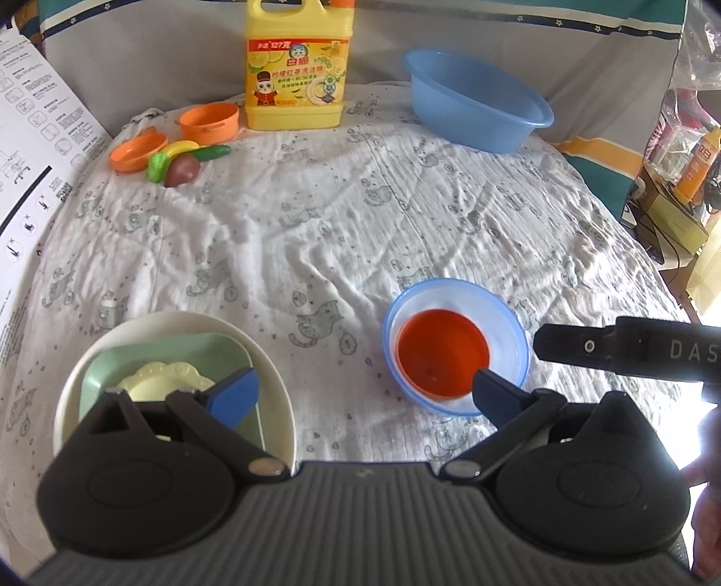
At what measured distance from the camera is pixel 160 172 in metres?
0.342

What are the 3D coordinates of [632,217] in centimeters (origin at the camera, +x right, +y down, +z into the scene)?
(57.3, -15.5, 53.3)

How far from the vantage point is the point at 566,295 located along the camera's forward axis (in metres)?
0.310

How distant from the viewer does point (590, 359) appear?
129 millimetres

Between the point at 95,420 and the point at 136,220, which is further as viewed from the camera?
the point at 136,220

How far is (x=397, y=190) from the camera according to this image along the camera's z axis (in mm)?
388

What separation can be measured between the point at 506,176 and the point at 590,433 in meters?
0.467

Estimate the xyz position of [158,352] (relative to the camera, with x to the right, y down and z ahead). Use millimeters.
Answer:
(-151, 46, 210)

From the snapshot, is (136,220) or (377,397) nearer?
(377,397)

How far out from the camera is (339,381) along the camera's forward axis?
0.229 metres

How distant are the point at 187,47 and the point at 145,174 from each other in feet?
0.963

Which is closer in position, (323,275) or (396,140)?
(323,275)

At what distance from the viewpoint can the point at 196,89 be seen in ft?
1.614

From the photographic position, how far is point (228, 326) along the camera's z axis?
0.223 meters

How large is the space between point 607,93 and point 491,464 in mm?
823

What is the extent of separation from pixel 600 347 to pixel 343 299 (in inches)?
7.72

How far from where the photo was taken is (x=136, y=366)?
0.204 metres

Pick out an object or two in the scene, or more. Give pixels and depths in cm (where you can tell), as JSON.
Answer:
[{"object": "pale green square plate", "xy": [166, 355], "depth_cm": 21.1}, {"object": "large blue basin", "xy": [477, 102]}, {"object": "yellow detergent jug", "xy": [297, 62], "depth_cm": 37.6}, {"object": "small orange bowl", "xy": [211, 131], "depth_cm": 38.9}, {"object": "cream plate", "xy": [180, 326], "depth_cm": 22.2}, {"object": "clear blue-rimmed bowl", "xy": [511, 333]}]
